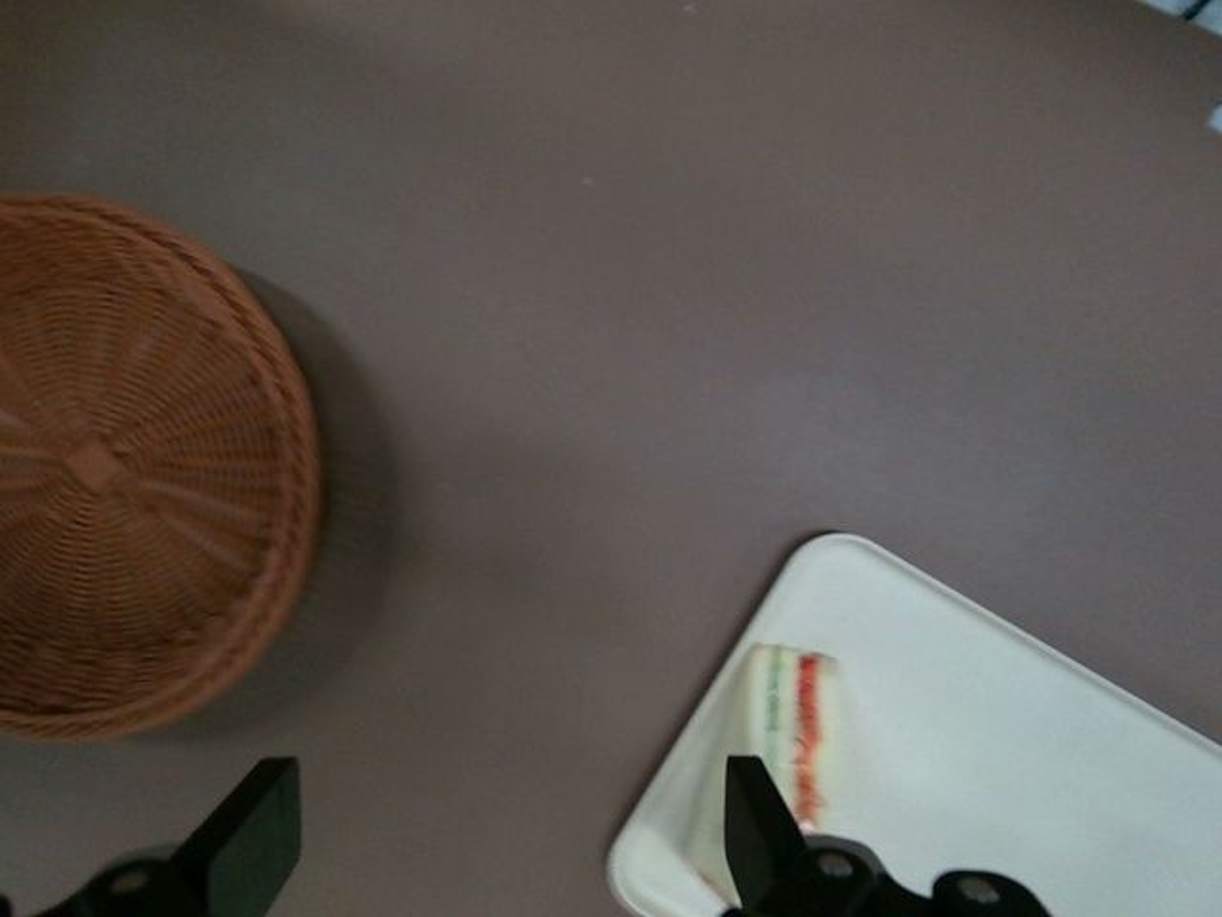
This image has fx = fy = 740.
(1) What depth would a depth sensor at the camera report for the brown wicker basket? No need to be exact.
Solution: 424 millimeters
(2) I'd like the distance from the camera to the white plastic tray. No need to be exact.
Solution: 436 millimeters
